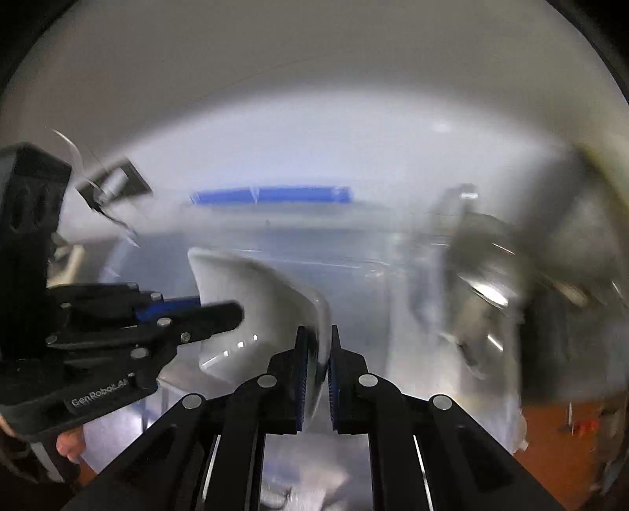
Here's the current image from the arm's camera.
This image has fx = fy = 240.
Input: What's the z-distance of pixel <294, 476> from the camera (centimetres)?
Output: 26.4 centimetres
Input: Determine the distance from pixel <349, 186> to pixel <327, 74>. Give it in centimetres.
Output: 15.4 centimetres
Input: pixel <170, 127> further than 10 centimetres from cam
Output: Yes
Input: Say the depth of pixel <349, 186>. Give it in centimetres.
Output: 30.4 centimetres
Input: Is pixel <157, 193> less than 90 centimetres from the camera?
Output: Yes
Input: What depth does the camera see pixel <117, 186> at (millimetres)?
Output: 363 millimetres
